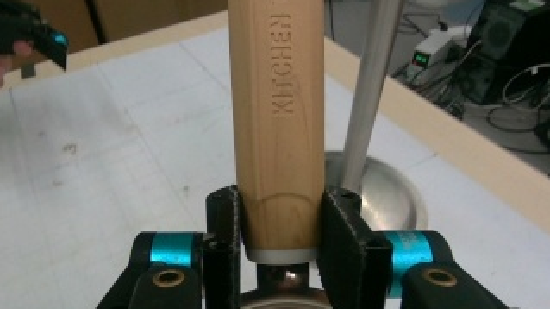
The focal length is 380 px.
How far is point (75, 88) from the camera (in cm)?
50.8
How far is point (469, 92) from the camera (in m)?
1.493
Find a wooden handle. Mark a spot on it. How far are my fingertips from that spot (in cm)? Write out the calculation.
Where the fingertips would meet: pixel (270, 225), depth ≈ 11.2 cm
Wooden handle: pixel (275, 23), depth ≈ 9.0 cm
Forward = object depth - fingertip depth = 9.0 - 11.2 = -2.2 cm
Right of the fingertips ≈ -0.1 cm
Down from the fingertips ≈ -5.0 cm
Distance = √(forward² + right² + down²) = √((-2.2)² + (-0.1)² + (-5.0)²) = 5.5 cm
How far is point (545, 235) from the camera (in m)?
0.317
